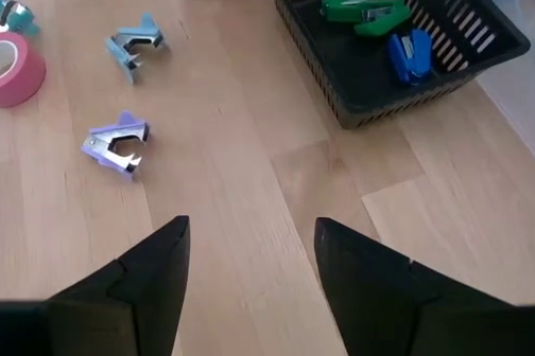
> From what the wrist cam shows, up or down to be dead-on the small blue staple remover at pixel (x=11, y=16)? Answer in a sentence.
From the wrist cam's viewpoint, getting the tool on the small blue staple remover at pixel (x=11, y=16) means going up.
> Please tell me if, in the camera image, the end effector must shift up or down to be aimed at the pink tape roll. Answer in a sentence.
In image space, the end effector points at the pink tape roll after moving up.
> how much to nudge the hand left or right for the black basket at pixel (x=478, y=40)
I need it in meters. Answer in a sentence.
Seen from the wrist camera, the black basket is offset from the fingertips by 0.153 m right.
> Is the small blue staple remover at pixel (x=11, y=16) located at the right of the gripper, in this picture? (yes/no)
no
> Measure the gap from the fingertips to the lilac staple remover at pixel (x=132, y=128). I need it in meters. Reply in plain English.
Straight-line range from the fingertips to the lilac staple remover at pixel (x=132, y=128): 0.170 m.
